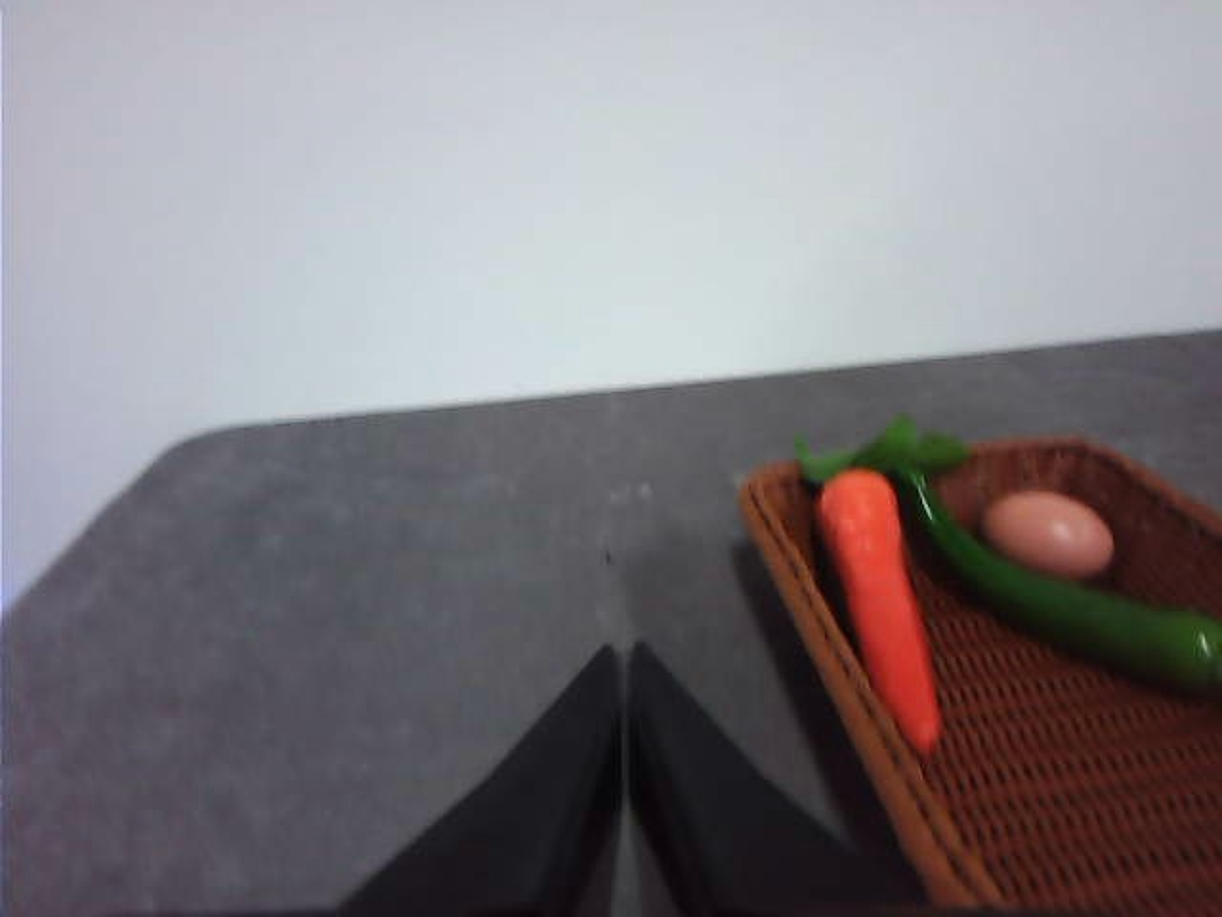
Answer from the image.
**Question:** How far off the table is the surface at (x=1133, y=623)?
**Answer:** 4.2 cm

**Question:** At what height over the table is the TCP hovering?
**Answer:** 18.6 cm

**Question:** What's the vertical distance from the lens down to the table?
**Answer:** 26.4 cm

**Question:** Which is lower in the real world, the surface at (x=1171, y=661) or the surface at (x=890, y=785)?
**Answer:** the surface at (x=1171, y=661)

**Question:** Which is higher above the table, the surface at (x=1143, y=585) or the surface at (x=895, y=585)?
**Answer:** the surface at (x=895, y=585)

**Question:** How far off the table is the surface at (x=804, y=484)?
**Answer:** 6.1 cm

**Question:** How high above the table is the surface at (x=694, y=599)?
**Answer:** 0.0 cm

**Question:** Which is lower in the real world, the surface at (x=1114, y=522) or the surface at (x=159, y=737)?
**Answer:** the surface at (x=159, y=737)

